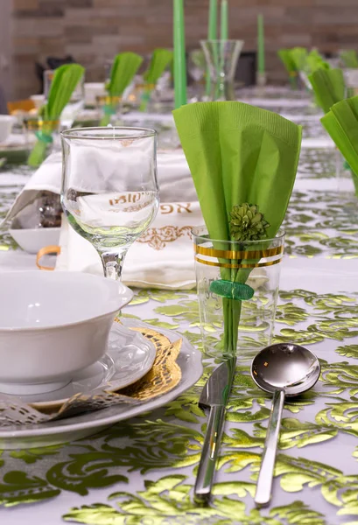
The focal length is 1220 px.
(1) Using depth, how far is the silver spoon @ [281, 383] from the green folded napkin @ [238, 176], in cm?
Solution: About 16.3 cm, straight-line.
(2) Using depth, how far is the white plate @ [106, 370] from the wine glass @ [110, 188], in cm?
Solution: About 16.2 cm, straight-line.
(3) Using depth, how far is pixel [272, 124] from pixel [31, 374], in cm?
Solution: About 26.3 cm, straight-line.
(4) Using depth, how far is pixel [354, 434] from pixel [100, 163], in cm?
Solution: About 29.0 cm, straight-line.
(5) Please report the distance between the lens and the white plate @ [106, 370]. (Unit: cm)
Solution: 84.6 cm.
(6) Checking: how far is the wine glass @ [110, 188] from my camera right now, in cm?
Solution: Estimated at 93.9 cm.
